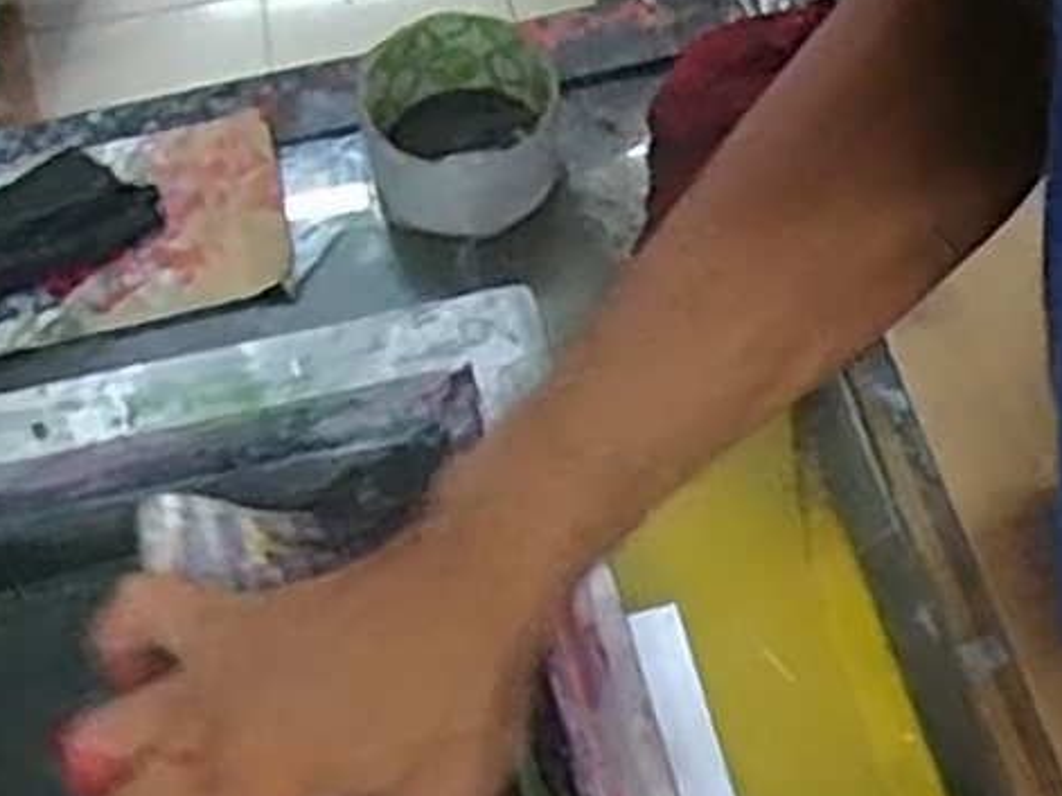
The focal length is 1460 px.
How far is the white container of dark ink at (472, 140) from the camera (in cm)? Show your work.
Edge pixels: (460, 11), (460, 241)
Physical span ≈ 9.6 cm
Apparent span = 241 − 11 = 230 px
Distance from the camera = focal length × physical span ÷ apparent span = 1460 × 9.6 ÷ 230 = 60.9 cm
